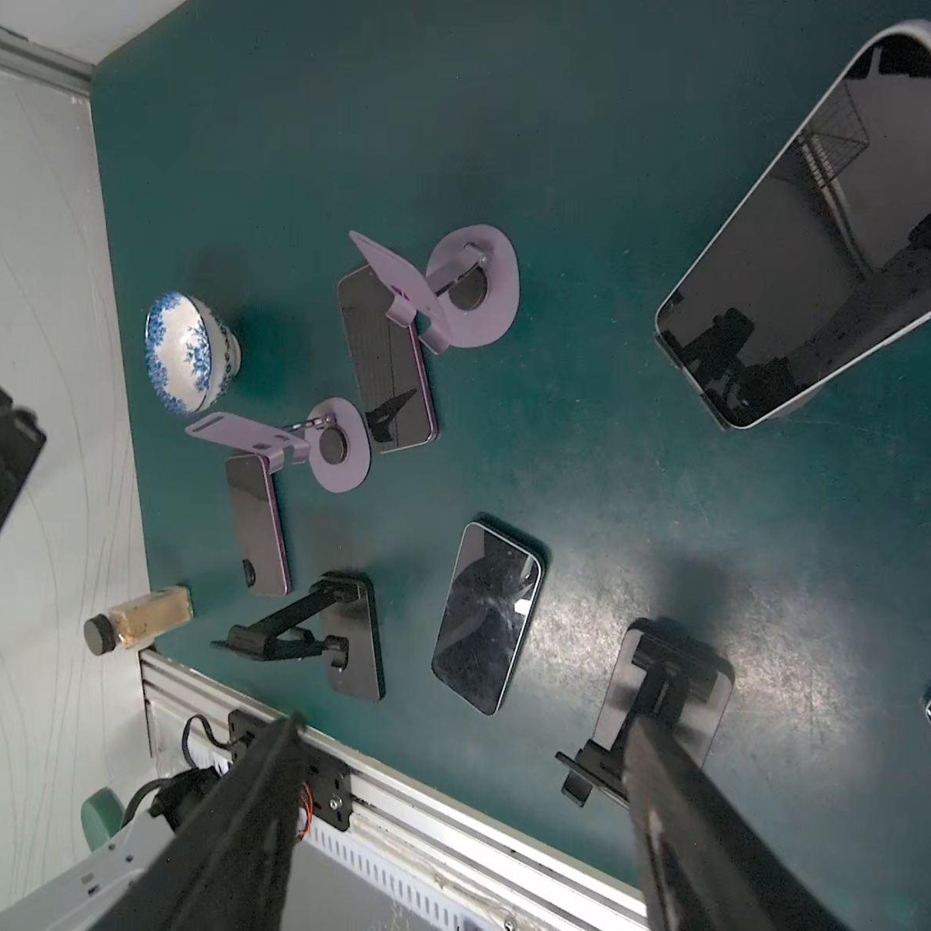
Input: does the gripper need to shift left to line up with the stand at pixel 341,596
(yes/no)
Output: Yes.
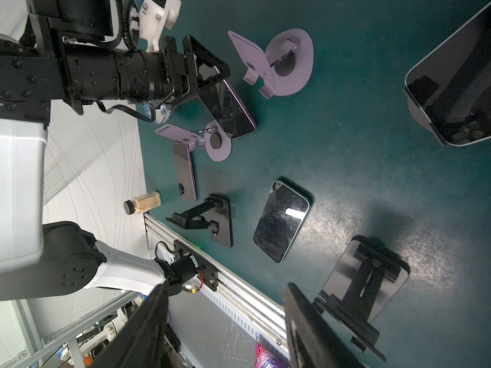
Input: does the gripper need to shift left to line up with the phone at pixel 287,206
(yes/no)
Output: No.
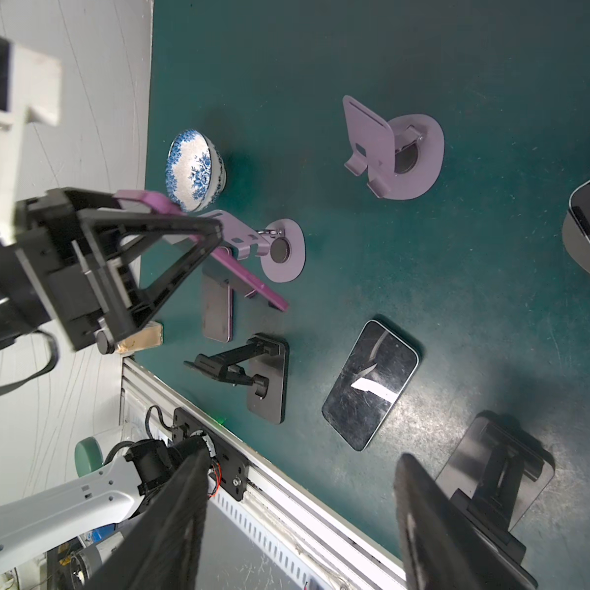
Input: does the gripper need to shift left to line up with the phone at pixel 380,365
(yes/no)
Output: No.
